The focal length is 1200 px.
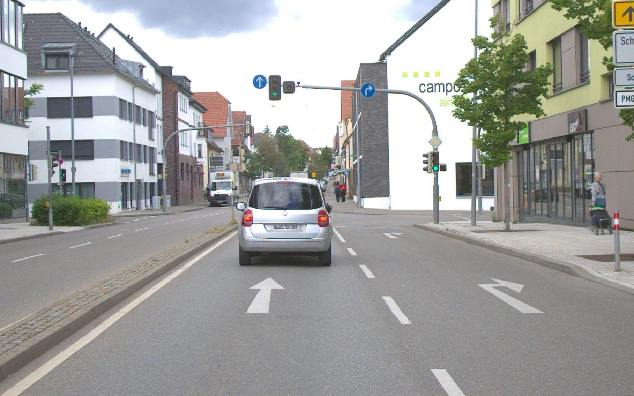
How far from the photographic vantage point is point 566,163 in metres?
41.2

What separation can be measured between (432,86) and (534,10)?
104 ft

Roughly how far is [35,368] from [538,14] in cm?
3904

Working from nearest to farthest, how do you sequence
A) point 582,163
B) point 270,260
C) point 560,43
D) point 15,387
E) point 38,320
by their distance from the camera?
point 15,387 < point 38,320 < point 270,260 < point 582,163 < point 560,43

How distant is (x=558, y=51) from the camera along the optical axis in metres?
41.5

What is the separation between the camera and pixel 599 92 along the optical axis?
1387 inches

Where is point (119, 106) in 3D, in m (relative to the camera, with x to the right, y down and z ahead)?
(-12.80, -5.86, 77.47)

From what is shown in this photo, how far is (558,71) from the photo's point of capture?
136 feet

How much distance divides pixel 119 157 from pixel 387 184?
689 inches

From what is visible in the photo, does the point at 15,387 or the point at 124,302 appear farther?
the point at 124,302

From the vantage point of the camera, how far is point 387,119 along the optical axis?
78.4 meters

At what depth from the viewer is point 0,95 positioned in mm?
53451

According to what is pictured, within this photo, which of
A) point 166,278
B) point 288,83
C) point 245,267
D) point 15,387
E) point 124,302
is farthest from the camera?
point 288,83

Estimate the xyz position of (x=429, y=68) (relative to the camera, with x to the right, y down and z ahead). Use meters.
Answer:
(7.33, -8.42, 78.15)

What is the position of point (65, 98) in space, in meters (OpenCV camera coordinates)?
(-16.30, -6.40, 77.47)

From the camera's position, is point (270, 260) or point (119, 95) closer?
point (270, 260)

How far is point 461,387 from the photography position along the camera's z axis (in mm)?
9014

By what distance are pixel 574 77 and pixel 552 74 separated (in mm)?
2805

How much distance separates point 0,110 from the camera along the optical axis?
52.7m

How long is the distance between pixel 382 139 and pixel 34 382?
229 ft

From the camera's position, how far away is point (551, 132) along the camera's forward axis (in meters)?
42.6

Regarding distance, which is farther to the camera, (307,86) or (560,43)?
(307,86)

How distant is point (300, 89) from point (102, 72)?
3180 cm
